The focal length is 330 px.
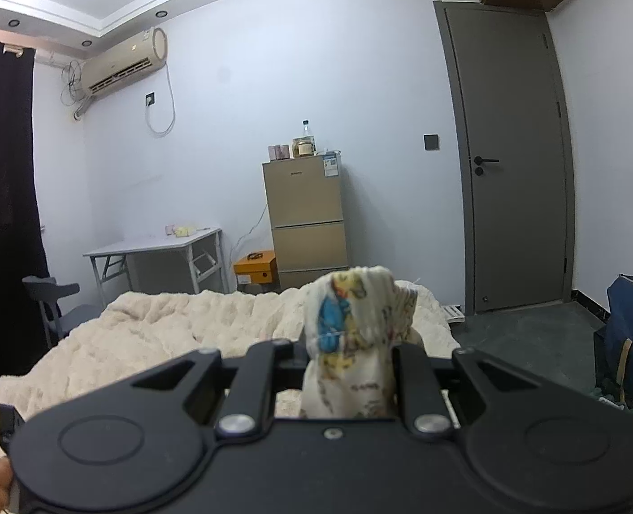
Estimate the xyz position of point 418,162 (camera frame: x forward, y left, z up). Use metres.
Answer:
(1.902, -0.618, 0.575)

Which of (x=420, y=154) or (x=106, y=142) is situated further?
(x=106, y=142)

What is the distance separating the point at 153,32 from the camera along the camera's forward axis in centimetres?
186.8

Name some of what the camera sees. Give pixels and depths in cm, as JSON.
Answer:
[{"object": "beige drawer cabinet", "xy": [306, 222], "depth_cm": 171.0}, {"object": "bed", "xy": [153, 329], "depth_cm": 112.2}, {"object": "grey door", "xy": [508, 159], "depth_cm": 174.7}, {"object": "small white table", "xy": [153, 248], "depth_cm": 188.0}]

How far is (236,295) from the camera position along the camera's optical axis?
1.33 m

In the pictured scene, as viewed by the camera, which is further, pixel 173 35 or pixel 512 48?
pixel 173 35

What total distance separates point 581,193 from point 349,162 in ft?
5.08

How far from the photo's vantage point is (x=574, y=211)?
5.608 feet

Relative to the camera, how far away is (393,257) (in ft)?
6.81

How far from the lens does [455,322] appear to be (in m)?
1.97

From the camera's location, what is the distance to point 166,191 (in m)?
2.29

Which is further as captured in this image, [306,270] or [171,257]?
[171,257]

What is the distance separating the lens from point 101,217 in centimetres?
246.4

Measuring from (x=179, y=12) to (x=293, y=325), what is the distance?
2.59 metres

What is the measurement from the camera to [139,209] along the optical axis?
236.8cm

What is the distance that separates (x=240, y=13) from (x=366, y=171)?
4.934 feet

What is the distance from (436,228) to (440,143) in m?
0.54

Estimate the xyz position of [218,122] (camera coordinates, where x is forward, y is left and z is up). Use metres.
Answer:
(2.096, 0.687, 0.918)
